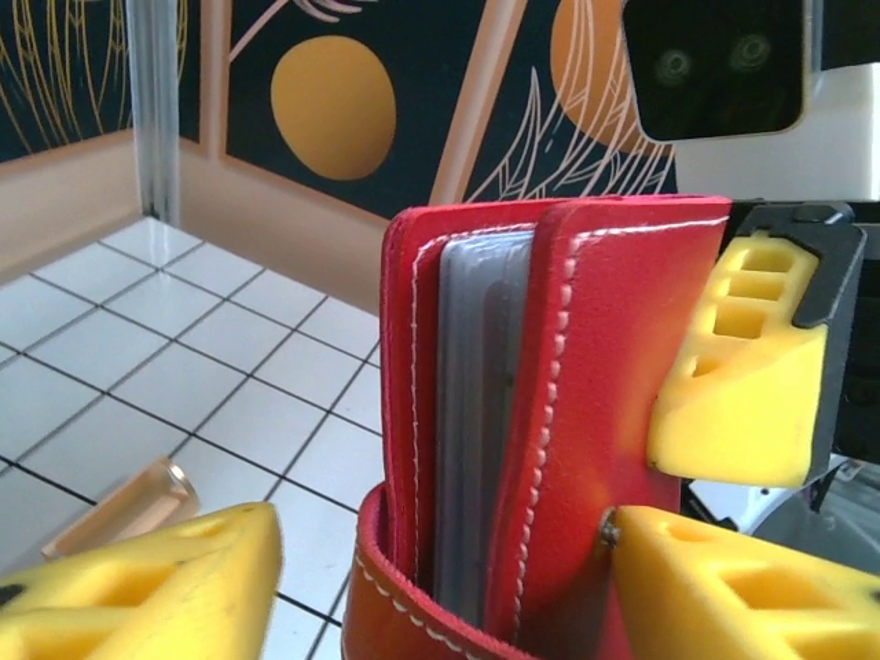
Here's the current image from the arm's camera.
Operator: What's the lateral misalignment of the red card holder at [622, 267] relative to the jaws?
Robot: Looks like 23 mm to the right.
